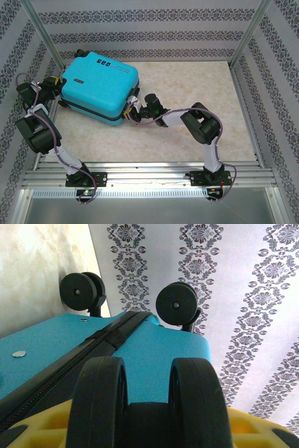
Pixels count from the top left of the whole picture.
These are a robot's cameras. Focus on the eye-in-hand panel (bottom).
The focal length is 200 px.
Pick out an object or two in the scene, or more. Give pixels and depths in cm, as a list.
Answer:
- black double wheel (148, 407): 8.9 cm

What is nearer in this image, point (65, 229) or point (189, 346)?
point (189, 346)

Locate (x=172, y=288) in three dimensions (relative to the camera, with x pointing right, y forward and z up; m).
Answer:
(0.033, 0.280, 0.067)

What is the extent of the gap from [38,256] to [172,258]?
22.5 centimetres

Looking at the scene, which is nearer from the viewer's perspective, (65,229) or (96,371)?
(96,371)

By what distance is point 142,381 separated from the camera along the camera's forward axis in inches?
6.05

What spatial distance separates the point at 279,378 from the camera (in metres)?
0.536

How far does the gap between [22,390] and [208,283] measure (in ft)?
1.176

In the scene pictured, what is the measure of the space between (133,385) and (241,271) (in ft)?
1.040

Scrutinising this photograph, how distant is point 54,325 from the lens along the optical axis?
243mm

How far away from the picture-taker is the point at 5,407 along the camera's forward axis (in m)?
0.108

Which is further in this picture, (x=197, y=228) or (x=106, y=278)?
(x=106, y=278)

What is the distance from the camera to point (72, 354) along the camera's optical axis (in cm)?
17.3

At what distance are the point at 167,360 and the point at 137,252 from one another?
0.266m

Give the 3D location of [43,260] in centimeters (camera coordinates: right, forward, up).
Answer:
(-14.3, 26.1, 10.2)

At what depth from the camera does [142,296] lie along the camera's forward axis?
17.46 inches

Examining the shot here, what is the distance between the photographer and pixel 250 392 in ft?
2.009

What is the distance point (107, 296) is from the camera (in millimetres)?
461
